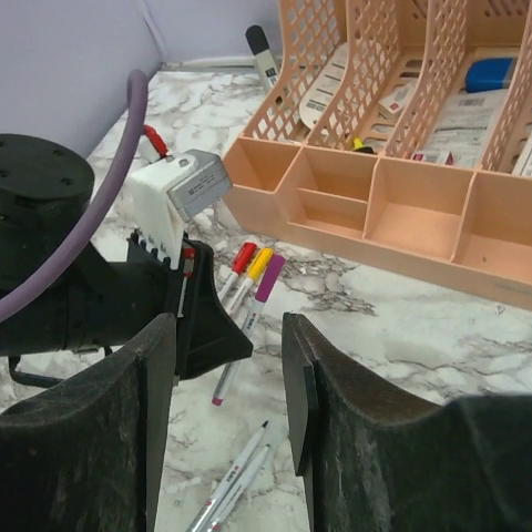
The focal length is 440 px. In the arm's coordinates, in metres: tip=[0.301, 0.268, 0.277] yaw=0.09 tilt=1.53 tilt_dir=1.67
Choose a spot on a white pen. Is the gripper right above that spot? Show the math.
White pen: pixel (233, 473)
Spot straight below the gripper: (355, 472)
Gap right in the image ≈ -0.104 m
Gap up in the image ≈ 0.008 m
Image right, in the arm's axes = (cos(yaw), sin(yaw)) = (cos(0.09), sin(0.09)) = (0.996, 0.090)
Image up, in the arm's axes = (-sin(yaw), cos(yaw)) = (-0.090, 0.996)
Move = gap right * image right + gap up * image up = -0.104 * (0.996, 0.090) + 0.008 * (-0.090, 0.996) = (-0.104, -0.001) m
Goal = tip + move = (0.301, 0.268) + (-0.104, -0.001) = (0.197, 0.267) m
Length of the move = sqrt((-0.104)^2 + (-0.001)^2) = 0.104 m
Lined up (within 0.02 m)? 0.104 >= 0.02, so no
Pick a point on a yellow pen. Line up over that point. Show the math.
Yellow pen: pixel (236, 302)
Spot straight below the gripper: (355, 472)
Gap right in the image ≈ -0.094 m
Gap up in the image ≈ 0.172 m
Image right, in the arm's axes = (cos(yaw), sin(yaw)) = (cos(0.09), sin(0.09)) = (0.996, 0.090)
Image up, in the arm's axes = (-sin(yaw), cos(yaw)) = (-0.090, 0.996)
Move = gap right * image right + gap up * image up = -0.094 * (0.996, 0.090) + 0.172 * (-0.090, 0.996) = (-0.109, 0.163) m
Goal = tip + move = (0.301, 0.268) + (-0.109, 0.163) = (0.192, 0.431) m
Length of the move = sqrt((-0.109)^2 + 0.163^2) = 0.196 m
Lined up to begin with (within 0.02 m)? 0.196 >= 0.02, so no
